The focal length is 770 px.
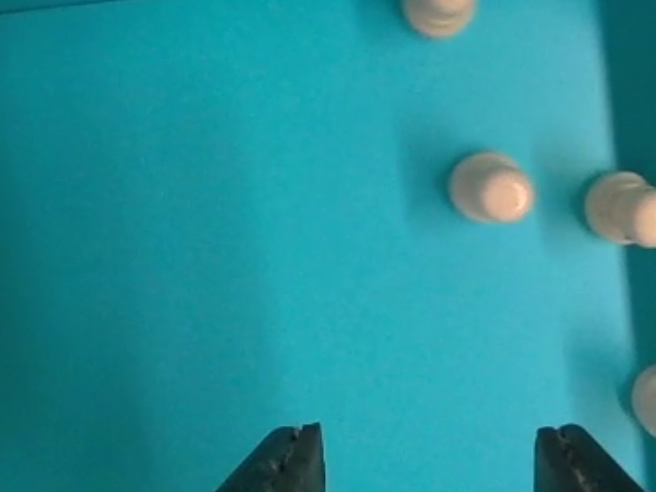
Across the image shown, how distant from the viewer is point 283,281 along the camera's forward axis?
176mm

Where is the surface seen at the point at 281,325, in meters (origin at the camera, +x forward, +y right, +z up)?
(0.177, -0.010, -0.018)

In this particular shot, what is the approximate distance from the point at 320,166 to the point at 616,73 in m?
0.069

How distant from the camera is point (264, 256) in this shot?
0.574ft

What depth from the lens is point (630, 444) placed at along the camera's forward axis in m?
0.177

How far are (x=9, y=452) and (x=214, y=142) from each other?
0.084 meters

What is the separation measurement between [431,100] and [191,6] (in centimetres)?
5.6

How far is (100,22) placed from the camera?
0.169 meters

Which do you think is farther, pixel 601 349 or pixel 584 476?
pixel 601 349

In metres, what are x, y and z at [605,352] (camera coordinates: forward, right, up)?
(0.174, 0.064, -0.025)

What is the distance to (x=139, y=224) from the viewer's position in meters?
0.175

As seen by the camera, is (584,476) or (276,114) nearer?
(584,476)

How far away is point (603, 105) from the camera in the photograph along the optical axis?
16.6cm

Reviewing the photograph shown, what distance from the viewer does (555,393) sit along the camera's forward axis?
17.6cm

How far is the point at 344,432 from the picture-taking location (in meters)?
0.180

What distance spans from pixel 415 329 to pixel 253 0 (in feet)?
0.266

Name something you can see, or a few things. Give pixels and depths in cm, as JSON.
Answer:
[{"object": "tray floor", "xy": [157, 263], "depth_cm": 17.6}]
